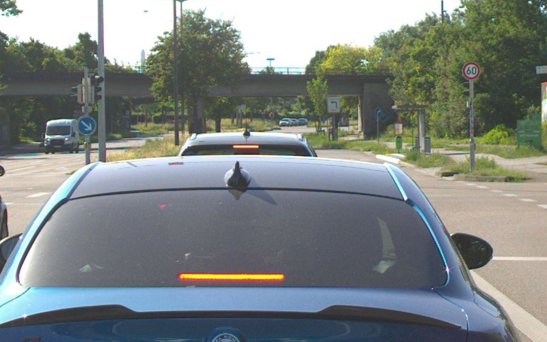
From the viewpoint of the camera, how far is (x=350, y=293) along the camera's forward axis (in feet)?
16.0

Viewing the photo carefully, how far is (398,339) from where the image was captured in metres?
4.58

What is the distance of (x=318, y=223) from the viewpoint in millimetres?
5219

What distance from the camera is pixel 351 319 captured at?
15.7 feet

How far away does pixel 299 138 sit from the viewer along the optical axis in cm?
1595

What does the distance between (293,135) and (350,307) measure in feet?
37.6

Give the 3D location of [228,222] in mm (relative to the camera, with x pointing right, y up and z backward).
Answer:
(-121, -137, -4778)

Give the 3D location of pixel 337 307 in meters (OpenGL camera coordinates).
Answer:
(0.17, -0.37, -4.87)

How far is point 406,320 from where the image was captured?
479 centimetres

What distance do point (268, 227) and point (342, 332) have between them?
0.52 metres

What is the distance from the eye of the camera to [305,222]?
5.19m

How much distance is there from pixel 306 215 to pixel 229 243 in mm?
286

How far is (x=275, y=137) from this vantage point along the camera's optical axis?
15.9m

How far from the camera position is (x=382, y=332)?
181 inches

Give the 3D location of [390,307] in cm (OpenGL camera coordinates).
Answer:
(32, -37, -492)
